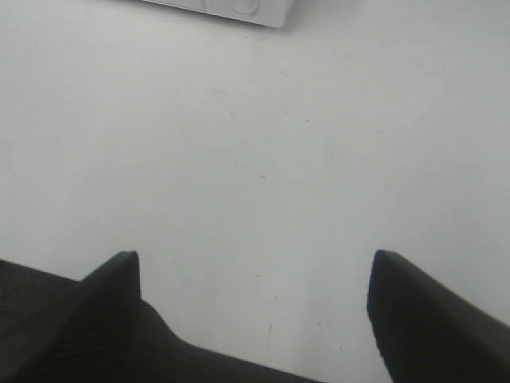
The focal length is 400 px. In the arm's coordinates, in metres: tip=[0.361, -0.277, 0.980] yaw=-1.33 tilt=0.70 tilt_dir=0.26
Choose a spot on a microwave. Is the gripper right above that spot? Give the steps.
Microwave: at (266, 12)
Where the gripper would land: (252, 303)
Error right in the picture ≈ 0.016 m
Error up in the picture ≈ 0.304 m
Picture right, in the arm's axes = (cos(yaw), sin(yaw)) = (cos(-1.33), sin(-1.33)) = (0.238, -0.971)
Picture up, in the arm's axes = (-sin(yaw), cos(yaw)) = (0.971, 0.238)
Move = error right × picture right + error up × picture up = 0.016 × (0.238, -0.971) + 0.304 × (0.971, 0.238) = (0.299, 0.057) m
Target = tip + move = (0.361, -0.277) + (0.299, 0.057) = (0.660, -0.220) m
Distance to move = √(0.299² + 0.057²) = 0.304 m
Lined up (within 0.02 m)? 0.304 ≥ 0.02, so no
